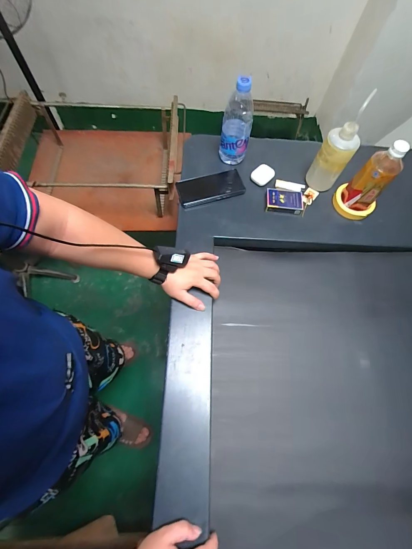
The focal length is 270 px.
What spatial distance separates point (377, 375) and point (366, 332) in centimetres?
8.7

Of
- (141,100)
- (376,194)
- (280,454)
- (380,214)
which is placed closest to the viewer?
(280,454)

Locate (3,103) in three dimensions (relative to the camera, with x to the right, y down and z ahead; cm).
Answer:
(-120.2, -101.4, 160.7)

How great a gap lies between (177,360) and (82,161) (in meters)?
1.040

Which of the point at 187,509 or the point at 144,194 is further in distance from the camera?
the point at 144,194

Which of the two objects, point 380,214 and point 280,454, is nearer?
point 280,454

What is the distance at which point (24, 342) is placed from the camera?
31.1 cm

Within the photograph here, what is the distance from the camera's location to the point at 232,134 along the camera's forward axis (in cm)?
68.2

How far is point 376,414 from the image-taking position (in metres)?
0.520

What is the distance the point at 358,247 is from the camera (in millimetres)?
671

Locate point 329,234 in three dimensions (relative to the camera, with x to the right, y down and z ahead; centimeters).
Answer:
(31.1, -10.0, 68.4)

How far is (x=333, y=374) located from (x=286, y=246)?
30.4cm

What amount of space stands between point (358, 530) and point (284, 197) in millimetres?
664

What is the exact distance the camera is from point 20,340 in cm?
30.6

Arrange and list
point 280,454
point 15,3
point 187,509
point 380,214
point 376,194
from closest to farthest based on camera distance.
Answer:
point 187,509 → point 280,454 → point 376,194 → point 380,214 → point 15,3

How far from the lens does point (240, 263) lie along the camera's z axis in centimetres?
66.0

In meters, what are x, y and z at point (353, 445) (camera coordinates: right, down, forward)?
(0.276, 0.320, 0.508)

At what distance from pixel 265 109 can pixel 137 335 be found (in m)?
1.375

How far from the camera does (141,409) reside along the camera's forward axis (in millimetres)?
1237

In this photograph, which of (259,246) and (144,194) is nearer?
(259,246)

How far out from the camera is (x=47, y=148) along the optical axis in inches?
45.97

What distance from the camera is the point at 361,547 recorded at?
1.475ft

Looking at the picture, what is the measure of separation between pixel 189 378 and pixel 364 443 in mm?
348
